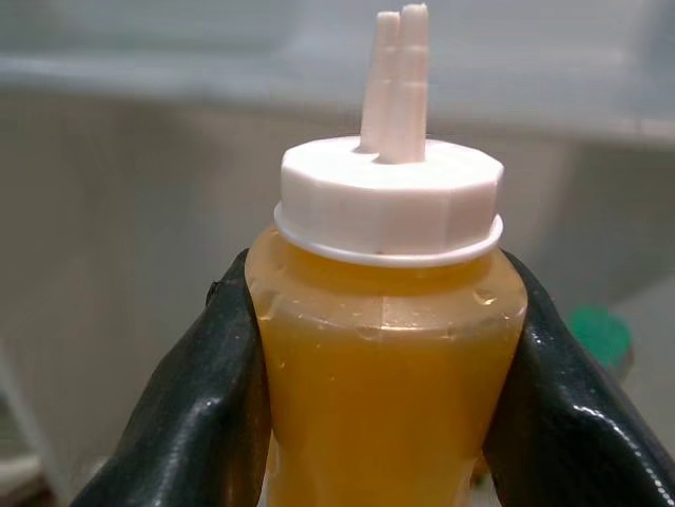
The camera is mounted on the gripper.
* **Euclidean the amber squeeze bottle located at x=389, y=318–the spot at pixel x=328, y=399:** 16mm
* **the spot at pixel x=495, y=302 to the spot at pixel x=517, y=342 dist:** 7mm
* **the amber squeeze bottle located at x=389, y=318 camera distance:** 56mm
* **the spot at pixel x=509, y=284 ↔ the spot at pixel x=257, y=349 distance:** 40mm
